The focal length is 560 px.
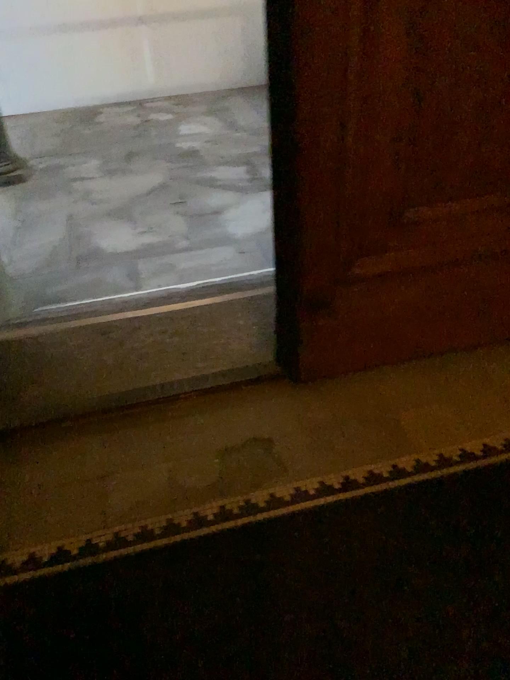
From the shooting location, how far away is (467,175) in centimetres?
181

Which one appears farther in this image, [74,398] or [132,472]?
[74,398]

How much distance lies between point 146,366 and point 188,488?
616mm

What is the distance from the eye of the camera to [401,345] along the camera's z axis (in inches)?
83.6

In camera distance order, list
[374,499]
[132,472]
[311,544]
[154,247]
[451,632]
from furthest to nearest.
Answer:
[154,247] > [132,472] > [374,499] > [311,544] > [451,632]

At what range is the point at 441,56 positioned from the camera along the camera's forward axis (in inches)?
61.5

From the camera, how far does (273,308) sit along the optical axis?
2246mm

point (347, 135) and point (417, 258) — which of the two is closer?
point (347, 135)

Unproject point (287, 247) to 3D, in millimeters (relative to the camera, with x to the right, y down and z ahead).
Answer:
(108, -281, 1845)

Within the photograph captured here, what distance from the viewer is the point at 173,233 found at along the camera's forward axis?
197 inches

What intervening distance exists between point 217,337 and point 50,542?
1.04 metres

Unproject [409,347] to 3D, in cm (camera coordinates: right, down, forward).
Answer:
(59, 6, 214)

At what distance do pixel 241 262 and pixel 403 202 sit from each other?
8.68ft

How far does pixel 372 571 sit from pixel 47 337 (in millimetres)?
1659

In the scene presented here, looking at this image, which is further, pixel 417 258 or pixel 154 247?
pixel 154 247

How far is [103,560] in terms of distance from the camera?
1.58 metres

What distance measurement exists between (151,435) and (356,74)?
1.31 meters

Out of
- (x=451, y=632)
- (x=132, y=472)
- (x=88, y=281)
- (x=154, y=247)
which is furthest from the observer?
(x=154, y=247)

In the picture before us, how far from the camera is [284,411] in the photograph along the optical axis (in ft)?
6.64

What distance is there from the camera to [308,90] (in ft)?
5.00

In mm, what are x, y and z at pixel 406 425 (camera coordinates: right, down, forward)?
(524, 317, 1933)

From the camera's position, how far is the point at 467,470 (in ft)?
5.78

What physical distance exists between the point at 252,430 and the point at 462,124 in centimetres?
119
